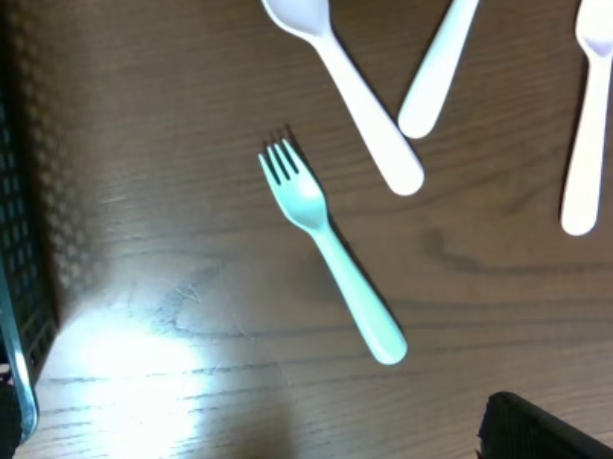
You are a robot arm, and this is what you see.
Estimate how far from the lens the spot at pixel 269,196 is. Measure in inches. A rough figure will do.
12 inches
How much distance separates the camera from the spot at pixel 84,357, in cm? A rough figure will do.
29 centimeters
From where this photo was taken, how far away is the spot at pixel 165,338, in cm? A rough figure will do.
30 centimeters
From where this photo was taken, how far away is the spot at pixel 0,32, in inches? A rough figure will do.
10 inches
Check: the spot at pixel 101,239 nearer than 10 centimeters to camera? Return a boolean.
False
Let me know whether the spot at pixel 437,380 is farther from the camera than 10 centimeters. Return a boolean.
True
